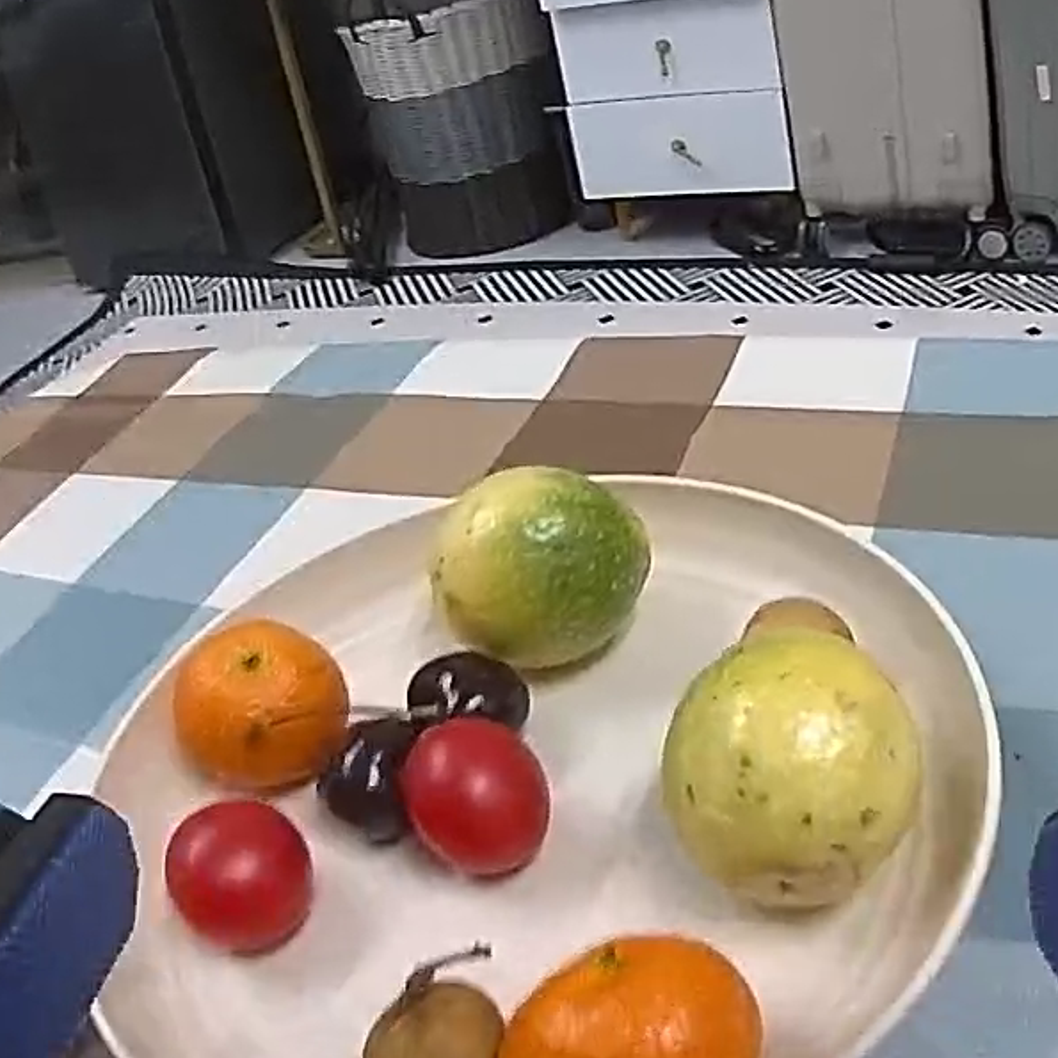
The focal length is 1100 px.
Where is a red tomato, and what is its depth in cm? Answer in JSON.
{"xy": [477, 797], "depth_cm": 20.9}
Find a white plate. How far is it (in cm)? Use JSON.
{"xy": [249, 1053], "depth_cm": 18.8}
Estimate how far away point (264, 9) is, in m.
1.799
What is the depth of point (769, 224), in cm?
160.6
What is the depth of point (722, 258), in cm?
160.8
